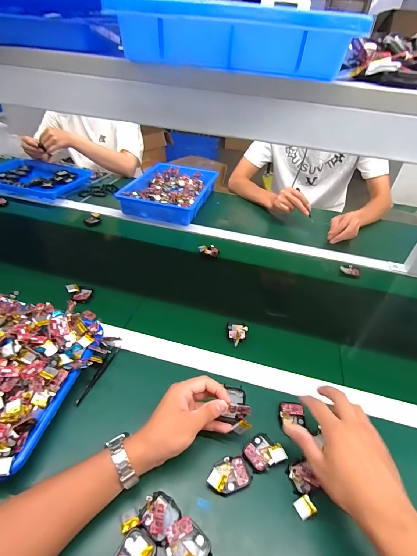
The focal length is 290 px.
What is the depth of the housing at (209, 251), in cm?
77.2
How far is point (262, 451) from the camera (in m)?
0.389
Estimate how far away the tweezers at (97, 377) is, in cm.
47.9
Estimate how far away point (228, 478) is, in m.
0.368
